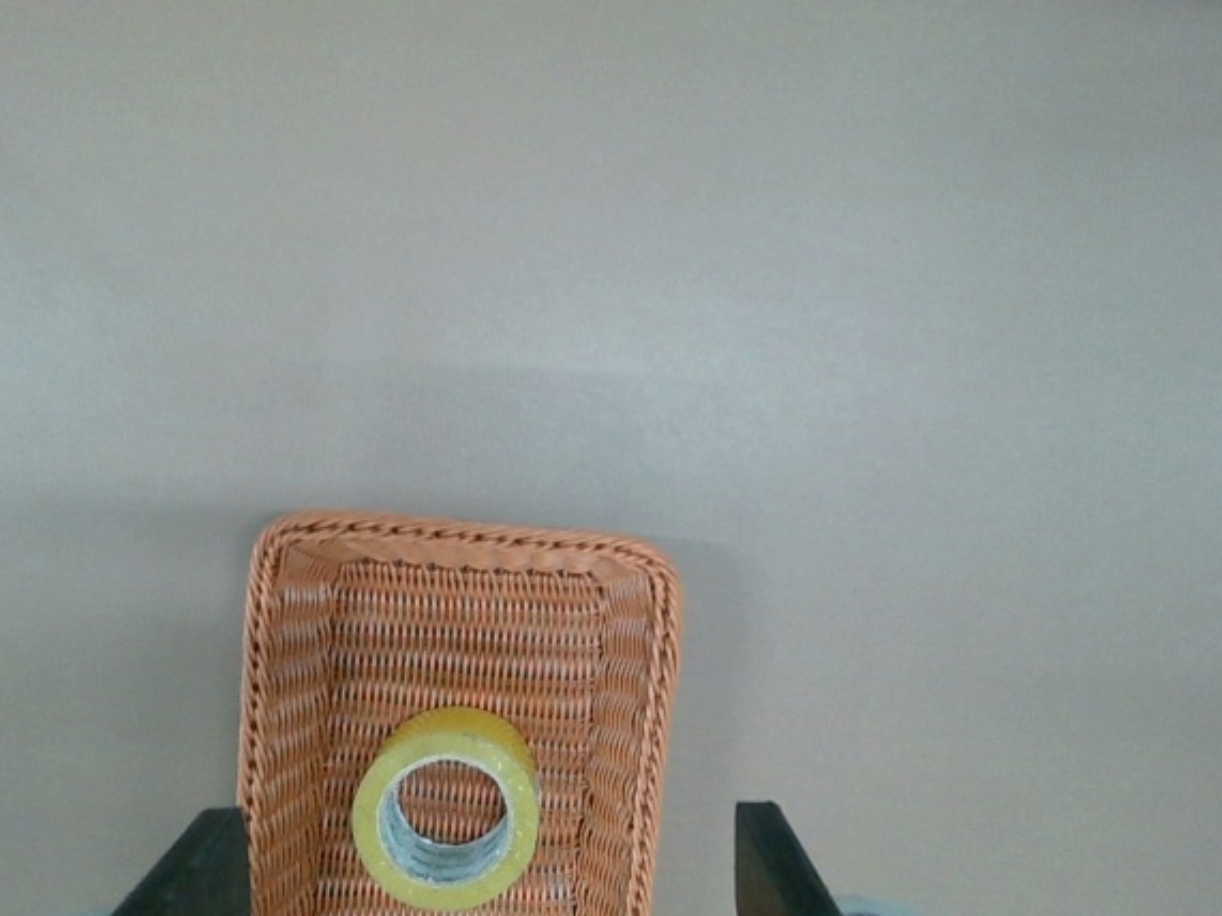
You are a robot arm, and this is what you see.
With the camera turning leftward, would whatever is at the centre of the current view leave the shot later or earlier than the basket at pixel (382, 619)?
earlier
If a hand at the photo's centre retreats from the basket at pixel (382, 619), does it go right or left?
right
